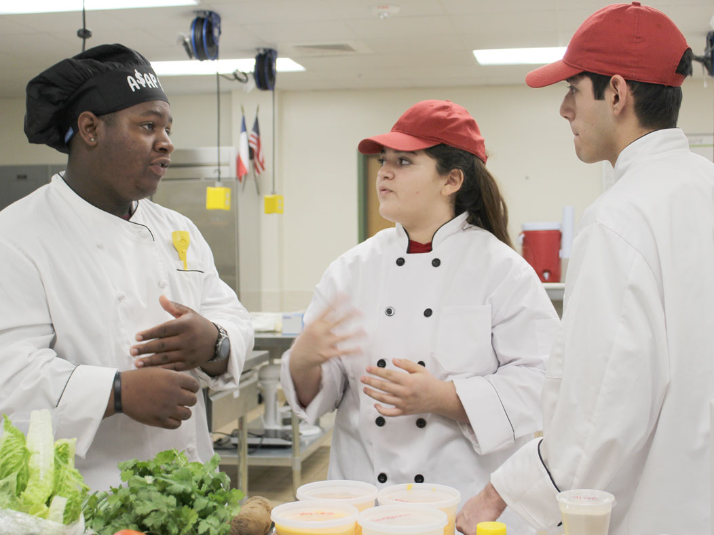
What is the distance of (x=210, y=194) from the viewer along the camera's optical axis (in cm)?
502

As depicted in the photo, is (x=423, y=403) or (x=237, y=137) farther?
(x=237, y=137)

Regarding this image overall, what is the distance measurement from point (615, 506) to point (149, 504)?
2.55ft

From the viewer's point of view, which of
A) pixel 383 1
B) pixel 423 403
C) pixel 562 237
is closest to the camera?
pixel 423 403

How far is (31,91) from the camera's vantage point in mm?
1576

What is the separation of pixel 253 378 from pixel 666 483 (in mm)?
2769

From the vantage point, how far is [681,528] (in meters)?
1.17

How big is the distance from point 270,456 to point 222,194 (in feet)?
6.24

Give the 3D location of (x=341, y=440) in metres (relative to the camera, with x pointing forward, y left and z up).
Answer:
(1.76, 0.04, -0.43)

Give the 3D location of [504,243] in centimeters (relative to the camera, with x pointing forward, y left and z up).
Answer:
(183, -38, 6)

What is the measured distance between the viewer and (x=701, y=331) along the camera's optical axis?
1154mm

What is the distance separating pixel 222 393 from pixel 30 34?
3323mm

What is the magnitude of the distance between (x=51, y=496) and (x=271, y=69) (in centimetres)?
506

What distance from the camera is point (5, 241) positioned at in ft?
4.81

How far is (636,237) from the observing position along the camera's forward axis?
1.17 m

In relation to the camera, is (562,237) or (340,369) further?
(562,237)

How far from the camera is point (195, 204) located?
21.7 ft

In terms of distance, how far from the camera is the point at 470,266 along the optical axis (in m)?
1.73

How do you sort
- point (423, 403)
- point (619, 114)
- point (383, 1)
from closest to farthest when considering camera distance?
point (619, 114) < point (423, 403) < point (383, 1)

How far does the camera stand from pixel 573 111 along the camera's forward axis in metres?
1.38

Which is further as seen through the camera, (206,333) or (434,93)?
(434,93)

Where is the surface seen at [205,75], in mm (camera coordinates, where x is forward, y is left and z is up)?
(6436, 1359, 1729)

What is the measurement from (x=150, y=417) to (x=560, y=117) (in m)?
5.83
